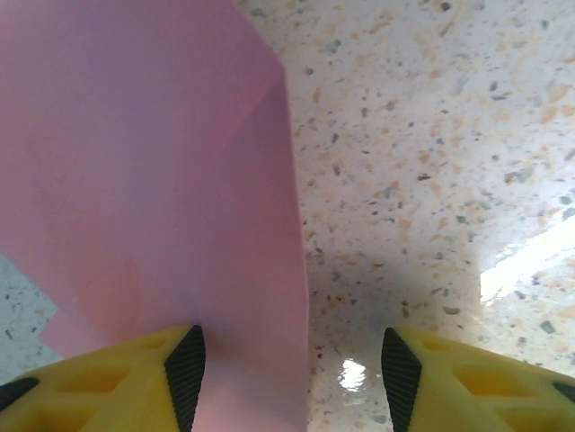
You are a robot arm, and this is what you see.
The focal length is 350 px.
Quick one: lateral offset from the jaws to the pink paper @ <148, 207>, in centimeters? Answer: left by 4 centimeters
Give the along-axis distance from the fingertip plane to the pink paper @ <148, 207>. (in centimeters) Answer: 3 centimeters
